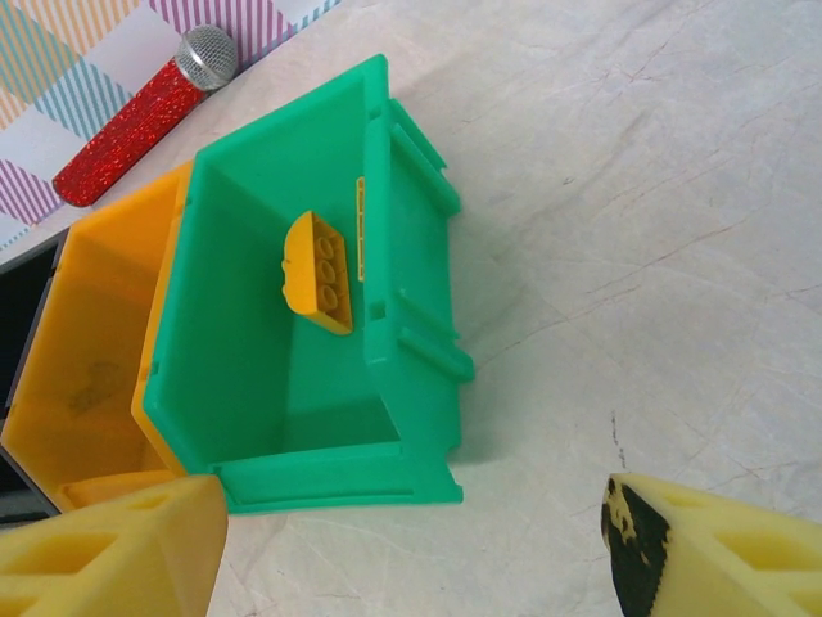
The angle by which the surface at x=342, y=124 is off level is 85 deg.
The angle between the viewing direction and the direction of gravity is 38 deg.
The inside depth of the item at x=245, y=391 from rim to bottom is 7.6 centimetres.
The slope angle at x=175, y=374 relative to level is 90 deg.
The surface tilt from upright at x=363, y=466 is 43 deg.
